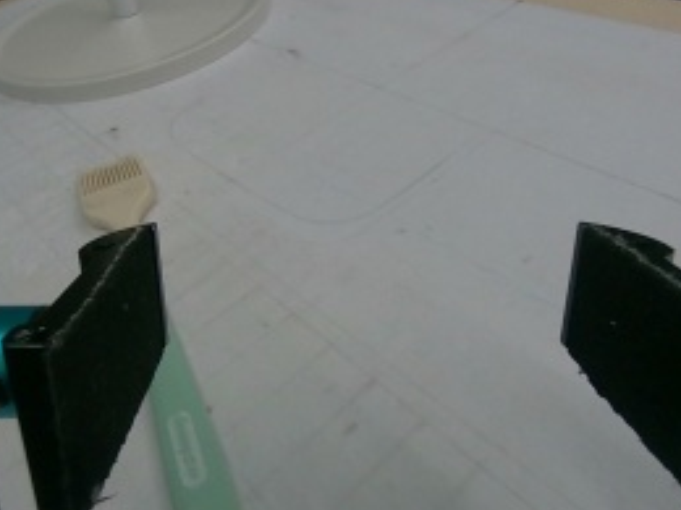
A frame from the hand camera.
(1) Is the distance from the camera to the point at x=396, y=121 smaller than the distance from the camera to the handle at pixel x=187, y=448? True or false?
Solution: False.
